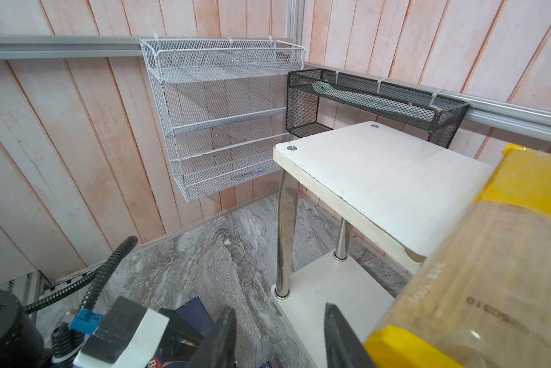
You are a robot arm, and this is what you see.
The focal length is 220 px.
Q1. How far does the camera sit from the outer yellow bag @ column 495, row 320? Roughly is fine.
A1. Approximately 0.08 m.

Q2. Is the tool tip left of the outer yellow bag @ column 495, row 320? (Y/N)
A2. Y.

